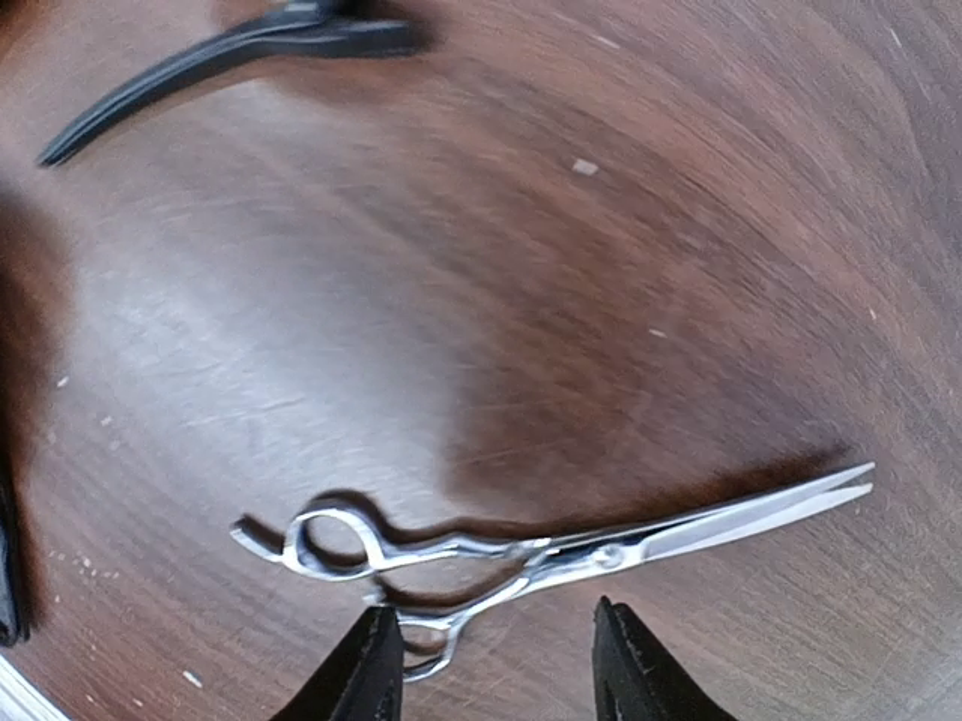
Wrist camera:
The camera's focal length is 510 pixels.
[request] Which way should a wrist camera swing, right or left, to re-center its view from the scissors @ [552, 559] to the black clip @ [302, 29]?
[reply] Left.
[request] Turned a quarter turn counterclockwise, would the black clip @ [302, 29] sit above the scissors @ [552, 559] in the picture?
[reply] No.
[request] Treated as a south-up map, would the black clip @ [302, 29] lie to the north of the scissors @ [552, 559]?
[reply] No.
